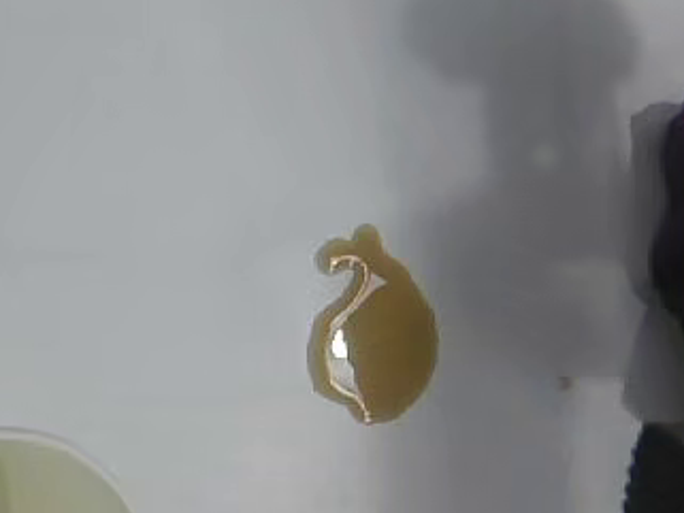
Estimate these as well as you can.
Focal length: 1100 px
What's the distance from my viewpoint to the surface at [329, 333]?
Approximately 325 millimeters
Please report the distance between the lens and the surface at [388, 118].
Approximately 333 millimeters
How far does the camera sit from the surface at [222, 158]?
Approximately 305 millimeters
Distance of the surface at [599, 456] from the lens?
Approximately 382 millimeters
